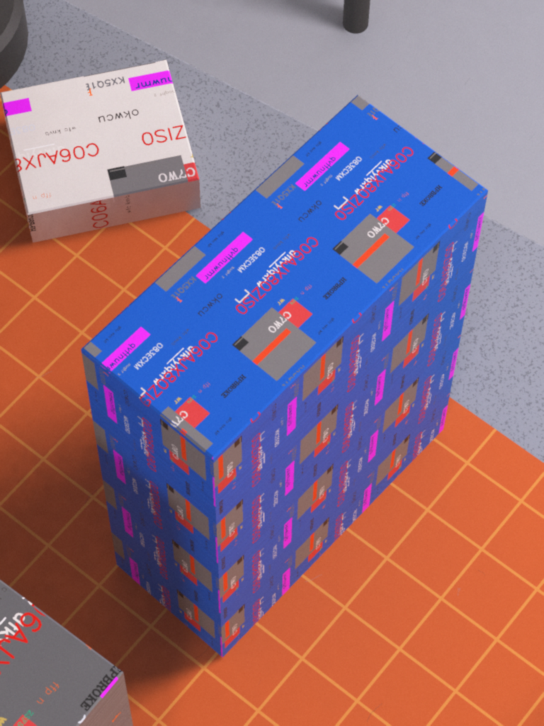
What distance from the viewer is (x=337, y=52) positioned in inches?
83.17

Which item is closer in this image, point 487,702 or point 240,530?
point 240,530

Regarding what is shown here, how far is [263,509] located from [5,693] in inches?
5.60

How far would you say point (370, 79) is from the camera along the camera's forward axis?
209.6 cm

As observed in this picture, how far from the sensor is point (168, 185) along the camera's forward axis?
3.198 feet

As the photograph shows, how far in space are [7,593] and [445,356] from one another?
241mm

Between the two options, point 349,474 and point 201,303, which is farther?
point 349,474

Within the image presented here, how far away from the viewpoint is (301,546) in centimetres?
87.2

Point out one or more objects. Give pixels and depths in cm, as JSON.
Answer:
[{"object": "box", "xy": [283, 370], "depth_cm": 71.9}]

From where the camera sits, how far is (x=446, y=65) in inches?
82.88

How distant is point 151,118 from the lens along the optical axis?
39.09 inches

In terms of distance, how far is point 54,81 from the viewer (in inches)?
40.85

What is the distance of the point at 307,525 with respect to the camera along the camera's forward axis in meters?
0.859

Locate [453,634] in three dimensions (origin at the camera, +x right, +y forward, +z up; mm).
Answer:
(83, 894, -123)

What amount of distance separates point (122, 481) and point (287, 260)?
0.127 metres

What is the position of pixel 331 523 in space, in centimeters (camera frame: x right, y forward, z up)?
(2.7, 88.8, -7.2)

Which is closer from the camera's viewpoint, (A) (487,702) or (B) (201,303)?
(B) (201,303)
